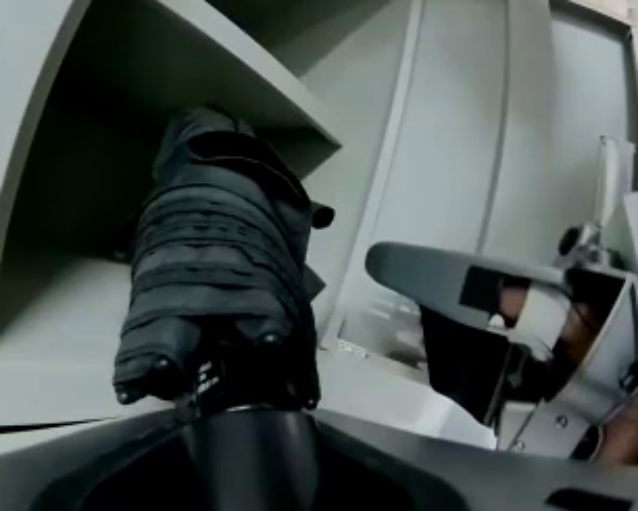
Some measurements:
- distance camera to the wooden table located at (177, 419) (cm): not in frame
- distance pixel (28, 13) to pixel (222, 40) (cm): 13.8
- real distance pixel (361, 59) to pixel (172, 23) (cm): 22.6
